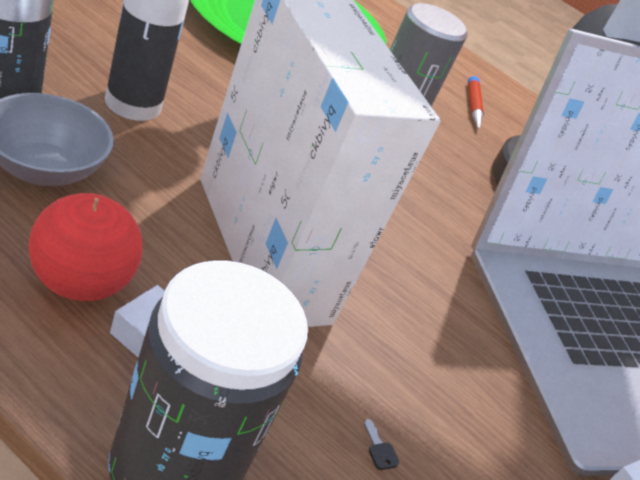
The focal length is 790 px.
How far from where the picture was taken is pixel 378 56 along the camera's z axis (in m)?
0.544

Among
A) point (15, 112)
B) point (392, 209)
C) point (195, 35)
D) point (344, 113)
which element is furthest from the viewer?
point (195, 35)

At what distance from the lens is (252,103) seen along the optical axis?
0.610m

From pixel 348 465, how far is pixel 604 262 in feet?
1.342

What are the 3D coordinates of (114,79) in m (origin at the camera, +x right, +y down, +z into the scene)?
(-0.189, -0.148, 0.727)

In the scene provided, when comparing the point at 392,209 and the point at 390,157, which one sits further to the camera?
the point at 392,209

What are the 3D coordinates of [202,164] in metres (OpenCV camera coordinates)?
(-0.109, -0.070, 0.732)

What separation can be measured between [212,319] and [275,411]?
65mm

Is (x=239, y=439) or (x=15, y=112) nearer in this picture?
(x=239, y=439)

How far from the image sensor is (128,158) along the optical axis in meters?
0.702

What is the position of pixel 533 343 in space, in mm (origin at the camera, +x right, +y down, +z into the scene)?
(185, 90, 686)

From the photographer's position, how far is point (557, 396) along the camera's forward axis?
0.647 meters

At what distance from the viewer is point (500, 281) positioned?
0.735 m

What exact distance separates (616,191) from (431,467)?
1.169ft

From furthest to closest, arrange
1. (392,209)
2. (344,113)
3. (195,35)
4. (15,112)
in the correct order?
(195,35)
(15,112)
(392,209)
(344,113)

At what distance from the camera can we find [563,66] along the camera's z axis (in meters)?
0.672

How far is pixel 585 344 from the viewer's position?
707mm

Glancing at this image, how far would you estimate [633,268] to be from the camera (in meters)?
0.829

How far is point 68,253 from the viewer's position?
522 mm

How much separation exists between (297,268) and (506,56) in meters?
2.472

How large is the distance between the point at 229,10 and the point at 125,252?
0.512 metres

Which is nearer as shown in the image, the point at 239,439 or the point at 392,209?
the point at 239,439

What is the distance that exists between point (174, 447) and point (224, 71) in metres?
0.539
